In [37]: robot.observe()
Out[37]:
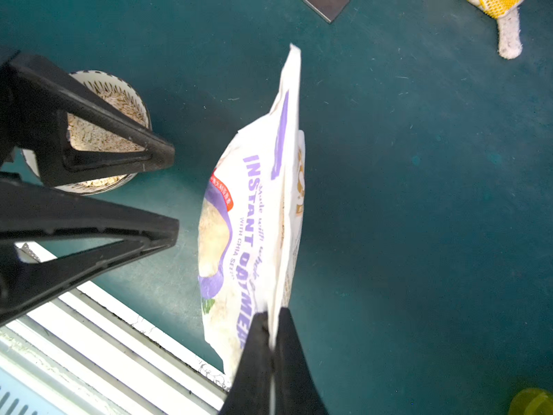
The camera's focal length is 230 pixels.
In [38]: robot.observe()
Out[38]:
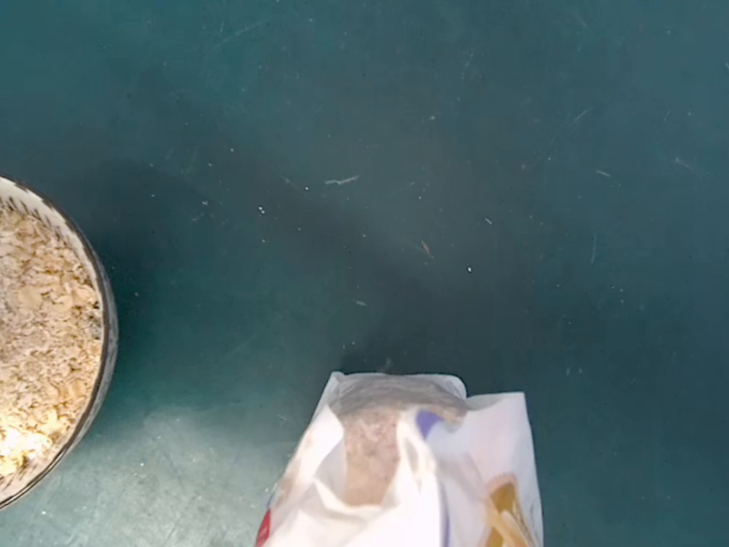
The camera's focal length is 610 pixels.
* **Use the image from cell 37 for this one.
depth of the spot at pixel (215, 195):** 15.2 cm.
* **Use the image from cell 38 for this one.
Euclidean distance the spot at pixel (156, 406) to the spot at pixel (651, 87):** 26.8 cm.
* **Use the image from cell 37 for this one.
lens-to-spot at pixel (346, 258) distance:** 30.0 cm.
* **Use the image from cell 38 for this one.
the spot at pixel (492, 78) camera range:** 29.3 cm.
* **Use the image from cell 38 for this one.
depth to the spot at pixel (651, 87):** 29.3 cm.
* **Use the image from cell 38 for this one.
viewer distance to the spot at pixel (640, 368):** 27.3 cm.
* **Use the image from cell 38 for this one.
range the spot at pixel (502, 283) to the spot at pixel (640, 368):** 7.3 cm.
